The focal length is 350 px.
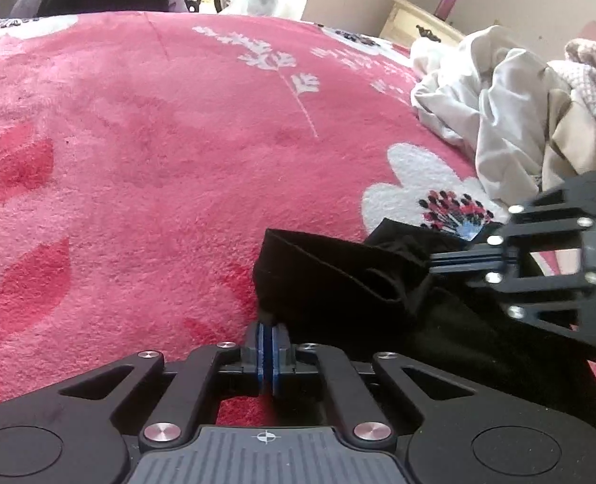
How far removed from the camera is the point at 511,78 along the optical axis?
1.302 feet

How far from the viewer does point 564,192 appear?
0.18 metres

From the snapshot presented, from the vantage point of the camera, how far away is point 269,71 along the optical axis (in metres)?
0.35

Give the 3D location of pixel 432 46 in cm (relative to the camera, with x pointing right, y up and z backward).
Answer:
(24.5, 34.4, -53.1)

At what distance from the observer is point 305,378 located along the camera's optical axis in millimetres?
95

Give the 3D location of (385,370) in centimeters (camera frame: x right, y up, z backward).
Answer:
(2.3, -3.3, -8.7)

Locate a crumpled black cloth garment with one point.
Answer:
[361, 276]

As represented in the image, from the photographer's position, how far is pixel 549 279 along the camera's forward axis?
6.11 inches

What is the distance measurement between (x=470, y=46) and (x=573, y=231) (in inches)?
16.27

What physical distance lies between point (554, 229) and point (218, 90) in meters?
0.29

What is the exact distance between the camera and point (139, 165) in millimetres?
208

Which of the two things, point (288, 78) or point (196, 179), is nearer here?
point (196, 179)

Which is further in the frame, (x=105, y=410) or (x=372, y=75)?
(x=372, y=75)

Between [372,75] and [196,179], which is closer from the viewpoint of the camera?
[196,179]

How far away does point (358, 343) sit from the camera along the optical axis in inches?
6.38

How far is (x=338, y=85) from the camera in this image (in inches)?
15.26

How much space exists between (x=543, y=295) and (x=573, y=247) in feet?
0.14

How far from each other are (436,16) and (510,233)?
1557mm
